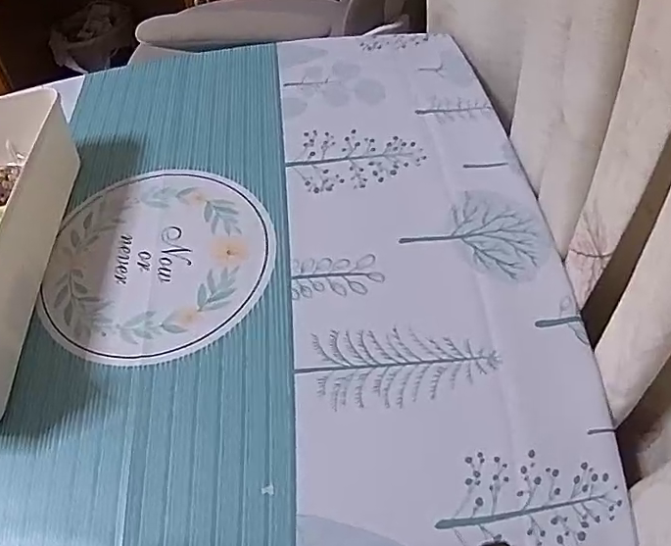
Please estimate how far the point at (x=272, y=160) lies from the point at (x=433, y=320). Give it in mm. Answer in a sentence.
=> They're about 216 mm apart.
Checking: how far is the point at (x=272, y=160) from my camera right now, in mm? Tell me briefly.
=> 548 mm.
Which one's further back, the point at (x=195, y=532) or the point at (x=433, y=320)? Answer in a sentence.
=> The point at (x=433, y=320) is more distant.
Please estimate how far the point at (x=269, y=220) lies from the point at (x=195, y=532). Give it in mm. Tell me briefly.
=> Roughly 262 mm in a straight line.
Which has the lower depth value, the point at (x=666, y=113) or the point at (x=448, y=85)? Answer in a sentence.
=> The point at (x=666, y=113) is nearer the lens.
